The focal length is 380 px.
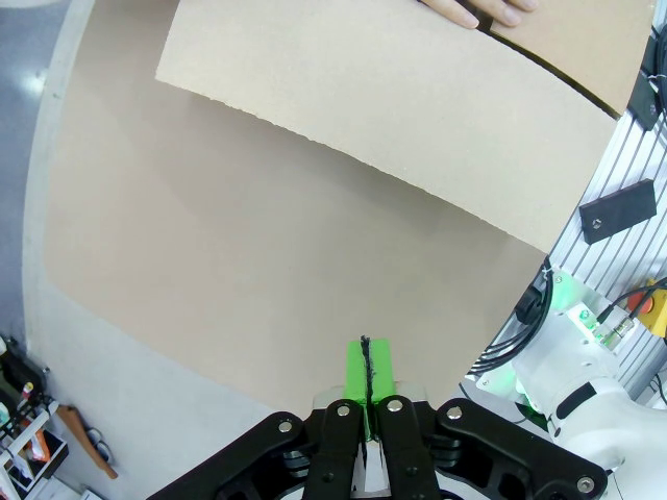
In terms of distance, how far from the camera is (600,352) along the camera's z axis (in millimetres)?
427

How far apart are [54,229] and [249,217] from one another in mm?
304

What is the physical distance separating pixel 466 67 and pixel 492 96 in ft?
0.083

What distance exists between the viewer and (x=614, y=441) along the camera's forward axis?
0.290 m

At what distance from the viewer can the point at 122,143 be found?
14.73 inches

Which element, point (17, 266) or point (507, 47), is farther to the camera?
point (17, 266)

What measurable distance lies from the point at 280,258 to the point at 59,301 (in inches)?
70.82

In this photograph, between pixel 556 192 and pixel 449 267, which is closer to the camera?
pixel 556 192

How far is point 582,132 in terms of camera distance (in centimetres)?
21.5

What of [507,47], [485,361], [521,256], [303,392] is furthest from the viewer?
[485,361]

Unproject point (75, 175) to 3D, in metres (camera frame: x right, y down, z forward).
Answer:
(-0.324, -0.100, 0.395)

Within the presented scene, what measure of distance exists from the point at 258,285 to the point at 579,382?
0.412 metres

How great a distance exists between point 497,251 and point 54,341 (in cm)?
222.8

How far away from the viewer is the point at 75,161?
38.9cm

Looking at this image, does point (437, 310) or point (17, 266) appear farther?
point (17, 266)

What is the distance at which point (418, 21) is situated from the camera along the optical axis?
8.06 inches

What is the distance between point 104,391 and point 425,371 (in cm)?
198.6

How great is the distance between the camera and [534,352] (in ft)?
1.624

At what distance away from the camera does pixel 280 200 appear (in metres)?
0.376

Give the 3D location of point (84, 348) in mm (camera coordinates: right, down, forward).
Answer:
(-1294, 493, 1647)

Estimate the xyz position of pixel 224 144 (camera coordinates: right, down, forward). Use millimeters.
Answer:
(-108, -112, 362)

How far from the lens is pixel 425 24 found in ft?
0.673

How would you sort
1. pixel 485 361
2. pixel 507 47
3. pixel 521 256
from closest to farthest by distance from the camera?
1. pixel 507 47
2. pixel 521 256
3. pixel 485 361
